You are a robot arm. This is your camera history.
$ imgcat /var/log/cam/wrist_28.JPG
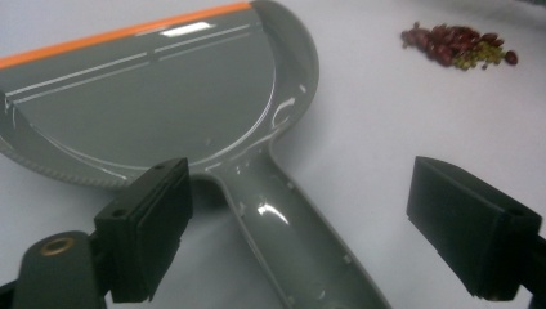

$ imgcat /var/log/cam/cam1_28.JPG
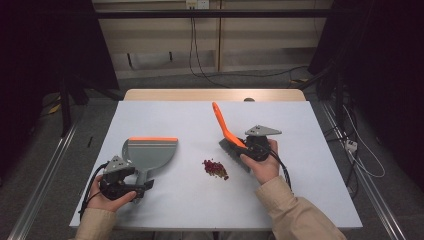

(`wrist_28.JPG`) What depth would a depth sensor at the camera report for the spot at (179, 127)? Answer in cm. 16.2cm
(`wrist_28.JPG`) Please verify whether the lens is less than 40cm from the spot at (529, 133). yes
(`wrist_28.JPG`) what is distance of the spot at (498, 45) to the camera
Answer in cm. 23.0cm
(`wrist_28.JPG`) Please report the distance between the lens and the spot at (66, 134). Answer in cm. 15.0cm
